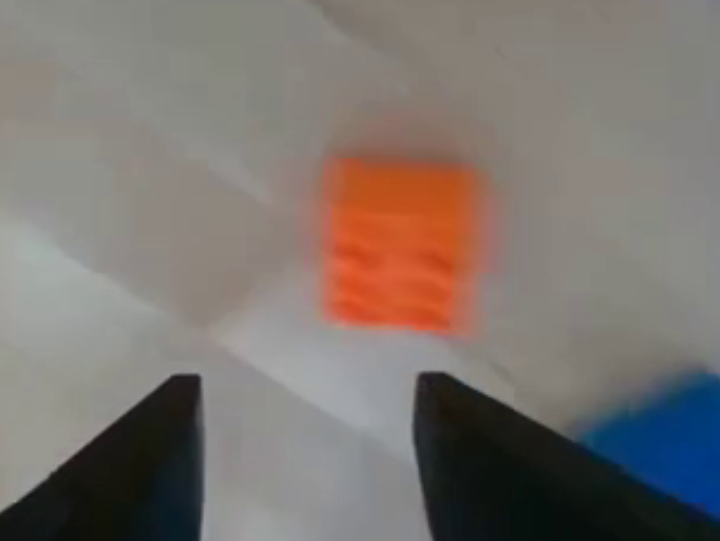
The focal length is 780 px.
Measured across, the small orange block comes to 31 millimetres.
